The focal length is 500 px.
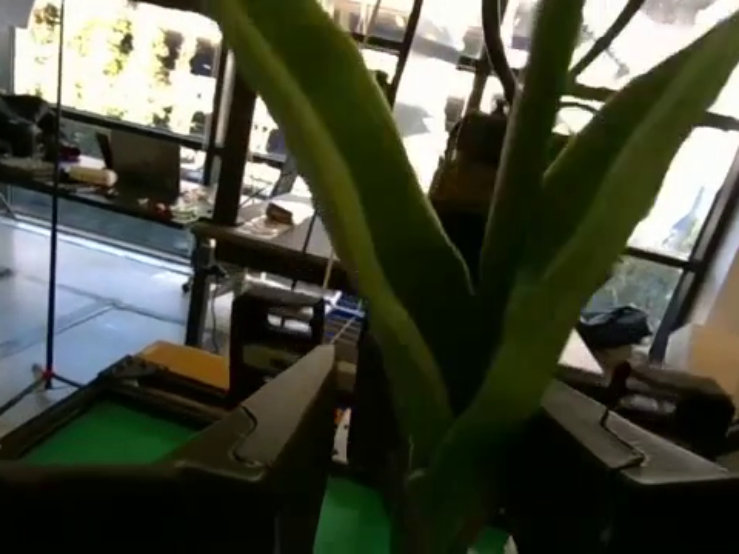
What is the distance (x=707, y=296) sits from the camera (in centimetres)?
289.7

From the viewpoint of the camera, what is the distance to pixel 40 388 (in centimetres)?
198.0

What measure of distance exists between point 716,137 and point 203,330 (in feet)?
10.112

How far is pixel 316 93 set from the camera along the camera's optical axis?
7.0 centimetres

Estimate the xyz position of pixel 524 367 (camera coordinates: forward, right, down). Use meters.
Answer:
(0.074, 0.023, 0.013)

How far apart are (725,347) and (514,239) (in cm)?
325.7

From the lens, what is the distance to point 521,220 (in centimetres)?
7.8

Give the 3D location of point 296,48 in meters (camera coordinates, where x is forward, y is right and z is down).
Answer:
(0.068, -0.010, -0.031)

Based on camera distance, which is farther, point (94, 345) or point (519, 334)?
point (94, 345)

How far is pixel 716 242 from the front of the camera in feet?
9.617

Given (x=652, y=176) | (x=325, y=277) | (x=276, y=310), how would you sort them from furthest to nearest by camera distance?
(x=325, y=277)
(x=276, y=310)
(x=652, y=176)

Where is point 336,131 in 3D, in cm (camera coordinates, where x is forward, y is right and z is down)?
(7.1, -0.5, -2.1)

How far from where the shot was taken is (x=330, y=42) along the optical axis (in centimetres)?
6.9

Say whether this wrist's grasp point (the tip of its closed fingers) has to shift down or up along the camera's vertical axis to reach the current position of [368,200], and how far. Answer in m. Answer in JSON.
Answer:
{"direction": "up", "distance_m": 0.032}

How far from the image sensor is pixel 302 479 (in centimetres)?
7.2

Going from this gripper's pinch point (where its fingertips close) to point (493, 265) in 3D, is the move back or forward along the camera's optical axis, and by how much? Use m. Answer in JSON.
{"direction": "back", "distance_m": 0.028}

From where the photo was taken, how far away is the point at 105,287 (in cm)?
301.4

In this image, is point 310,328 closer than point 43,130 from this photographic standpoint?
Yes

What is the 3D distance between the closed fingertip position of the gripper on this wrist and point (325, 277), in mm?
790

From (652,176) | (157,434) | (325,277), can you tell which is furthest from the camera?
(325,277)

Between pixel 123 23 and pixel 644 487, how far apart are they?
3771 mm

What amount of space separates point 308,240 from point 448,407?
899mm

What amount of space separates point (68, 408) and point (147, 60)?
3.162m

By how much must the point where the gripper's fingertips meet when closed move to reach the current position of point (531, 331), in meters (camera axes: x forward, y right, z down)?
(-0.037, 0.015, -0.012)

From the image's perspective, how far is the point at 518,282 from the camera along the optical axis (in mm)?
77

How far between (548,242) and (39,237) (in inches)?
164.82

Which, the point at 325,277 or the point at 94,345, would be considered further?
the point at 94,345
